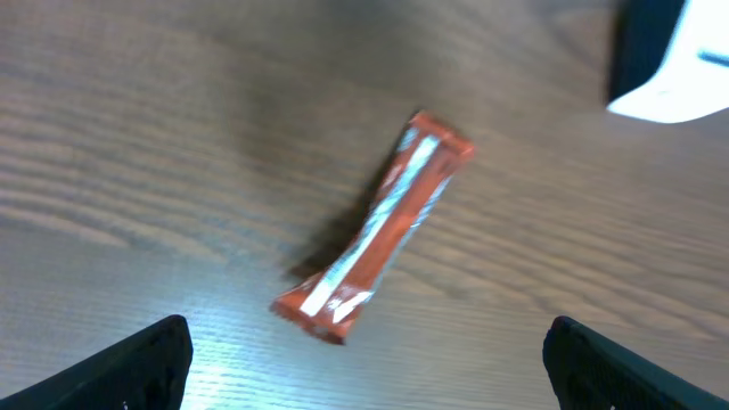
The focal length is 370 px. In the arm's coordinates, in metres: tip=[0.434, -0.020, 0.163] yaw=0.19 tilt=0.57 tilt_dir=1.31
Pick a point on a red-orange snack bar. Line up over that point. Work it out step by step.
Red-orange snack bar: at (322, 303)
Spot straight below the gripper: (301, 265)
Offset right in the picture ≈ 0.009 m
Offset up in the picture ≈ -0.020 m
Picture right, in the arm's axes = (cos(yaw), sin(yaw)) = (cos(0.19), sin(0.19)) = (0.982, 0.189)
Picture up, in the arm's axes = (-sin(yaw), cos(yaw)) = (-0.189, 0.982)
Move = offset right × picture right + offset up × picture up = 0.009 × (0.982, 0.189) + (-0.020) × (-0.189, 0.982) = (0.013, -0.018) m
New position = tip + move = (0.434, -0.020) + (0.013, -0.018) = (0.447, -0.038) m
Length of the move = √(0.013² + (-0.018)²) = 0.022 m
Already lined up (within 0.02 m)? 0.022 ≥ 0.02, so no
